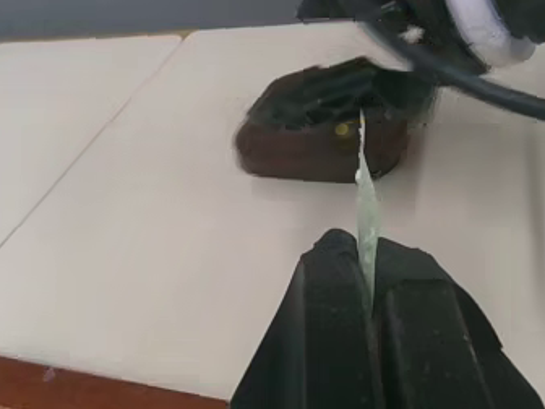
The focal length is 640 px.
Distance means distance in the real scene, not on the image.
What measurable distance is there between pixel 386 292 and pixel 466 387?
0.02 metres

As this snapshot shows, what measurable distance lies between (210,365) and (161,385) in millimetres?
20

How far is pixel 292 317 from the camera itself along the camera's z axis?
0.07m

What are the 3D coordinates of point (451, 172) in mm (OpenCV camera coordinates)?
(89, -16, 314)

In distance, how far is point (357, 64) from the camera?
0.31 metres

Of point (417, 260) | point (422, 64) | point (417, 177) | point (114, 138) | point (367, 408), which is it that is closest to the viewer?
point (367, 408)

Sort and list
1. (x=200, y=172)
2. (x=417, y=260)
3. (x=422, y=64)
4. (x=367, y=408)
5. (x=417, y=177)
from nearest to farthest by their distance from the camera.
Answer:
(x=367, y=408), (x=417, y=260), (x=422, y=64), (x=417, y=177), (x=200, y=172)

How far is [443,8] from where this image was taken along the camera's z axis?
22.5cm

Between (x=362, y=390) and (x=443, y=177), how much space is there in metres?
0.27

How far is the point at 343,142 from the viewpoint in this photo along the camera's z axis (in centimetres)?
31.3

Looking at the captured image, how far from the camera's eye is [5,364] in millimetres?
266

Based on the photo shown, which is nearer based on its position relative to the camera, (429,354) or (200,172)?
(429,354)

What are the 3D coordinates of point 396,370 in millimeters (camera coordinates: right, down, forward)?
(12, 17, 64)

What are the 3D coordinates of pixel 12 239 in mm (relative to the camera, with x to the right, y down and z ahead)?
(-145, 20, 363)

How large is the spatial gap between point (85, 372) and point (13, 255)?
0.12m

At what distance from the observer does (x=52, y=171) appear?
409 mm

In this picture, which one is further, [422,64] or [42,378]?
[42,378]

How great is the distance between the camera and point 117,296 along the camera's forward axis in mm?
305

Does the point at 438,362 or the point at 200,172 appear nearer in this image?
the point at 438,362

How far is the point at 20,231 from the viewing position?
36.7 centimetres

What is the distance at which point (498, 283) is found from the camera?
25.4cm

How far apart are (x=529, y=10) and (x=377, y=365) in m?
0.18
